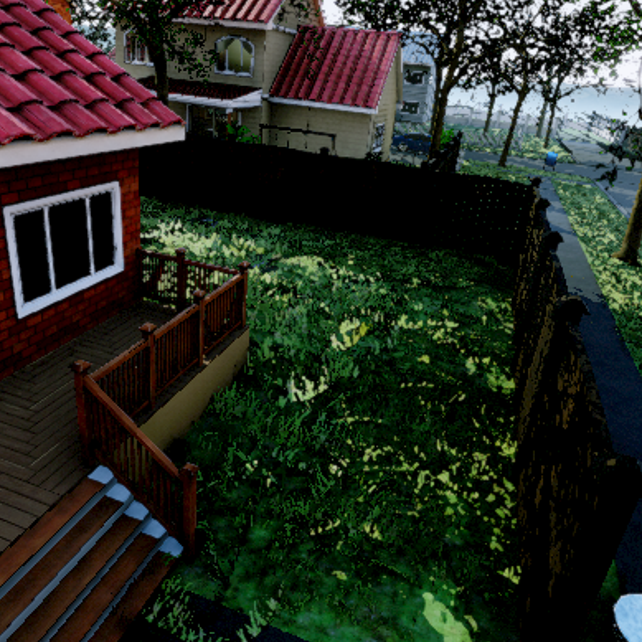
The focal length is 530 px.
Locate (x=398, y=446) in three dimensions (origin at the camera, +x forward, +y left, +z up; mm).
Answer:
(7355, -1058, -1693)

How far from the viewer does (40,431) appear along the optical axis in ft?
18.8

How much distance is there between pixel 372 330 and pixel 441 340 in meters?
1.39

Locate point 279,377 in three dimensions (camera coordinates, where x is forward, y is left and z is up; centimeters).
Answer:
(866, 68, -89)

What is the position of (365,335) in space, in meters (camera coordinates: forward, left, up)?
(10.25, -0.86, -0.26)

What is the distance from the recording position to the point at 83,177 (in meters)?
6.94

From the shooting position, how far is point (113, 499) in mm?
5271

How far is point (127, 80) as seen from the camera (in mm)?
7415

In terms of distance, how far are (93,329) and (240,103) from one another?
17.2 m

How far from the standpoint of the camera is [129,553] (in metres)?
5.11

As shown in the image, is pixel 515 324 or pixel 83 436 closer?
pixel 83 436

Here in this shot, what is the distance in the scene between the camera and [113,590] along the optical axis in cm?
476

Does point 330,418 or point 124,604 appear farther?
point 330,418

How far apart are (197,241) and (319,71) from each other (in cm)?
1461

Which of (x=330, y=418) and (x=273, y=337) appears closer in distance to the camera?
(x=330, y=418)

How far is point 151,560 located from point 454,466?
3.82 metres

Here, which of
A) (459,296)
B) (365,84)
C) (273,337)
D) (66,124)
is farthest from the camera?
(365,84)

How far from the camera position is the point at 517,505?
654cm

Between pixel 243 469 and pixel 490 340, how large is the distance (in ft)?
20.2

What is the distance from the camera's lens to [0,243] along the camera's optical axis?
5981 mm

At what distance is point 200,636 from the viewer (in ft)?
15.3

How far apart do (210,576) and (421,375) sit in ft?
16.5

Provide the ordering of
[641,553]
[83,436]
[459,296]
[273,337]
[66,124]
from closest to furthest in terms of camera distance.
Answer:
[83,436] → [66,124] → [641,553] → [273,337] → [459,296]
